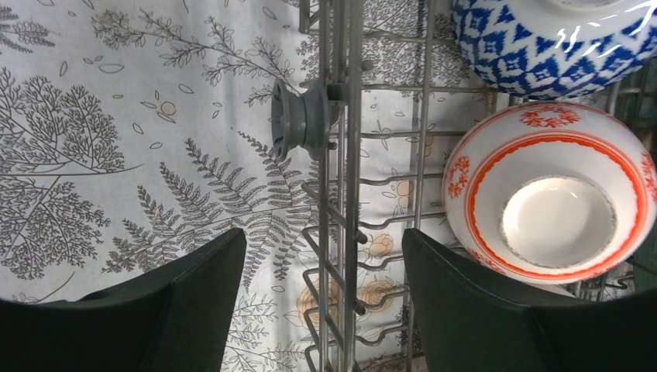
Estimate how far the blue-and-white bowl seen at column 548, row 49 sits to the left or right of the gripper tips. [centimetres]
10.8cm right
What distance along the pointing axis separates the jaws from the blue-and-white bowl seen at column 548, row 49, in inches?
2.9in
